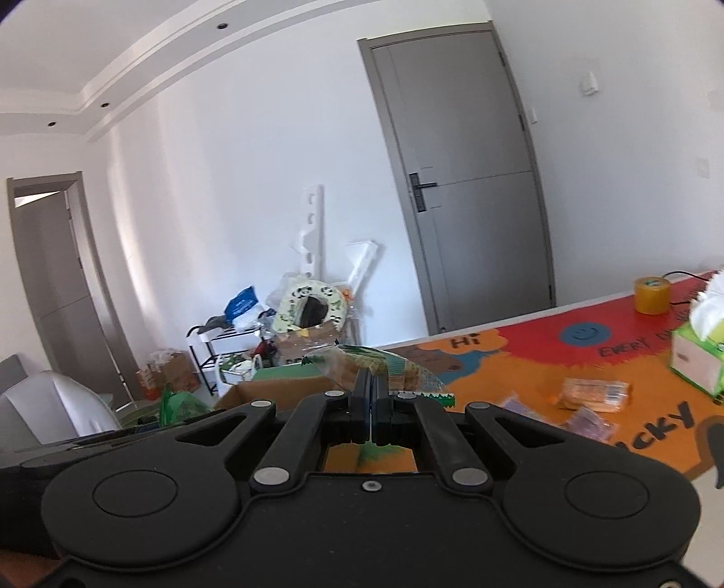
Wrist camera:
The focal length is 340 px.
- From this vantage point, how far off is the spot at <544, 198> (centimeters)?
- 177 centimeters.
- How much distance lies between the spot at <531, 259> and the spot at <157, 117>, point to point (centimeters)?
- 276 centimeters.
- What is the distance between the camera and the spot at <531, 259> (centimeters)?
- 191 centimeters.
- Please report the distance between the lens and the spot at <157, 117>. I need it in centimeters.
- 184 centimeters.
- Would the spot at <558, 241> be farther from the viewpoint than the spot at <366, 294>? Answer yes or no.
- No.
